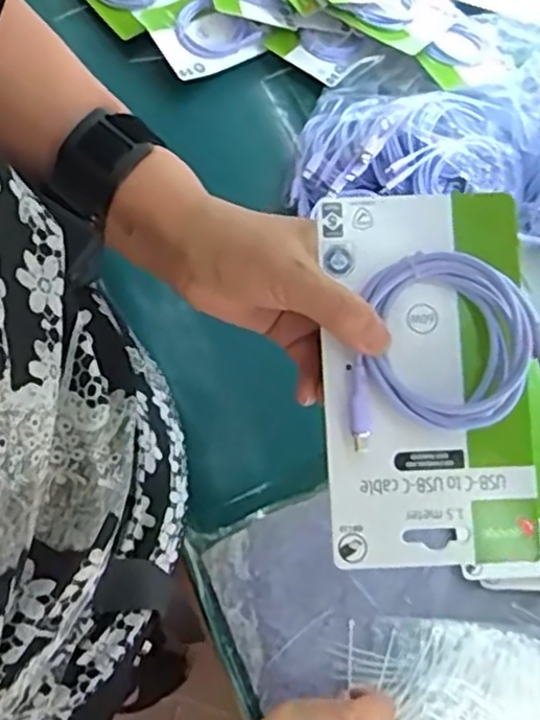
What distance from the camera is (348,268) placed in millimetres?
359

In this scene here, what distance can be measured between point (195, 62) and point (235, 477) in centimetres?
46.7

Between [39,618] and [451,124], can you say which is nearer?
[39,618]

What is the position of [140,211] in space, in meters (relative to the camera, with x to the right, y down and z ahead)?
(-0.065, -0.074, 0.354)

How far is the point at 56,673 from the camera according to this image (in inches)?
13.95

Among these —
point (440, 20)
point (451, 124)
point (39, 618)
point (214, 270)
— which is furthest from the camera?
point (440, 20)

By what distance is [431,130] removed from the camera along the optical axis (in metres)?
0.69

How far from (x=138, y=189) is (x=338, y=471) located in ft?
0.56

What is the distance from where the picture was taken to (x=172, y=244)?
1.164 feet

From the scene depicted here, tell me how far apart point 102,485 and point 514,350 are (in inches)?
7.87

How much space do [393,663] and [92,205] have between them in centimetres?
44.0

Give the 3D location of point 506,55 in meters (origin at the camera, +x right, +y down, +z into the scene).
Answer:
(0.266, -0.343, 0.811)

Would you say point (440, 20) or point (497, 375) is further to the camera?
point (440, 20)

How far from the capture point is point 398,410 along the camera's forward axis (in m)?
0.35

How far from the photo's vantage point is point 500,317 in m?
0.35

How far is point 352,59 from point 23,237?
630 millimetres

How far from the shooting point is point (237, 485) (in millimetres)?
661

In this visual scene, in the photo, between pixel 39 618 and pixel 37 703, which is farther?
pixel 37 703

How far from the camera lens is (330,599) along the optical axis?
625 mm

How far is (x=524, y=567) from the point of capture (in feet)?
2.05

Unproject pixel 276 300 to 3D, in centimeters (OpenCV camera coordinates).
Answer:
(0.3, -2.9, 34.6)

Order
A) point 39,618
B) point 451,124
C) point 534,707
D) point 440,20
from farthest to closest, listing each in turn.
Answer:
point 440,20 > point 451,124 > point 534,707 > point 39,618

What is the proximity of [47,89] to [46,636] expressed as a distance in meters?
0.27
